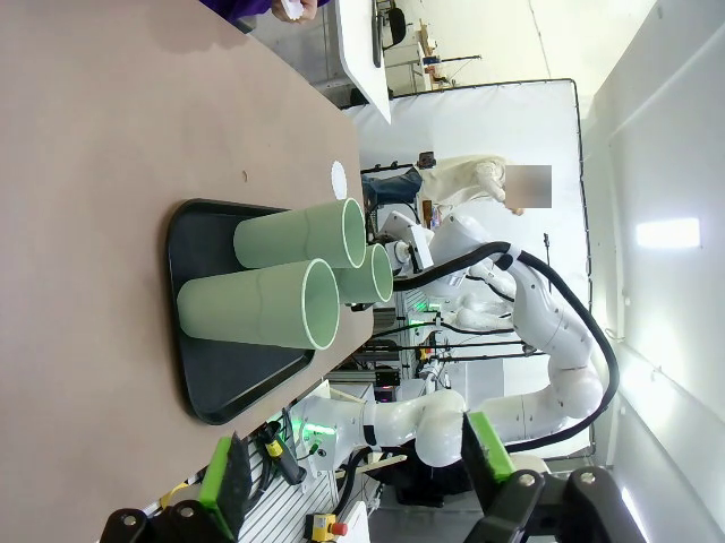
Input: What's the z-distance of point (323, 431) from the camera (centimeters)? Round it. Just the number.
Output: 87
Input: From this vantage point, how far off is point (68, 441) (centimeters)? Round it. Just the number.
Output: 26
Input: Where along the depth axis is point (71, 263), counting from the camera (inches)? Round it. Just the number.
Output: 11
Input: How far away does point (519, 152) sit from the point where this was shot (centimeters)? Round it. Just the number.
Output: 305
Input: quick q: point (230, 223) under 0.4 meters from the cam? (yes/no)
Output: No
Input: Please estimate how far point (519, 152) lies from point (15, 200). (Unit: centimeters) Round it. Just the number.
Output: 338
